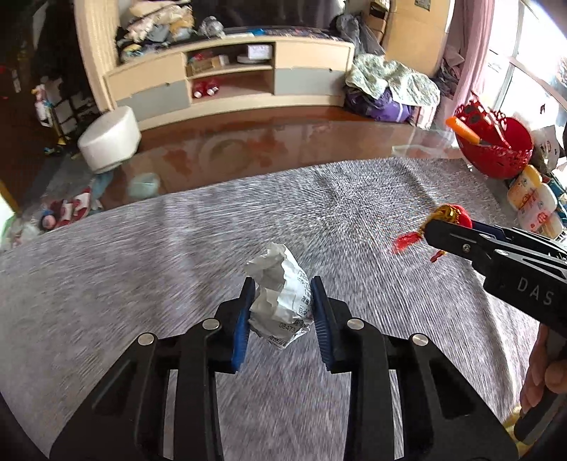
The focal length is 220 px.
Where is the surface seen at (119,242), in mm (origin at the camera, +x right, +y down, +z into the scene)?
(-172, 15, 180)

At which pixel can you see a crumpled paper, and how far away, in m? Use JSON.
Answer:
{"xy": [280, 301], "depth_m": 0.084}

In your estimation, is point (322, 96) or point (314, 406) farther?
point (322, 96)

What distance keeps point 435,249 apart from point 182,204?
0.276 m

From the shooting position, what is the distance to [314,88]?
1145mm

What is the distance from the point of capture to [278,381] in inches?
4.96

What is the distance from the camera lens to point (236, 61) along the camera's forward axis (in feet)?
3.423

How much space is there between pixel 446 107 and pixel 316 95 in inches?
39.17

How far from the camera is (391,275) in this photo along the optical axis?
177 mm

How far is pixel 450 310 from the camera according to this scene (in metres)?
0.155

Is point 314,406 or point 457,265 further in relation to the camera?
point 457,265

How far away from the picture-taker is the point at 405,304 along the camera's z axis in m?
0.161

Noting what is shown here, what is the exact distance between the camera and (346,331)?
6.7 centimetres

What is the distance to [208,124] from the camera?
1085 mm

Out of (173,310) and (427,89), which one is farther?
(427,89)

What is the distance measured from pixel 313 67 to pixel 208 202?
1255 mm

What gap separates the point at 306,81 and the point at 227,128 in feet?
1.838

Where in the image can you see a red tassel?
(405, 242)

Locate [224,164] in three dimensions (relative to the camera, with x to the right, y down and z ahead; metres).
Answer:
(-0.077, -0.083, 0.266)
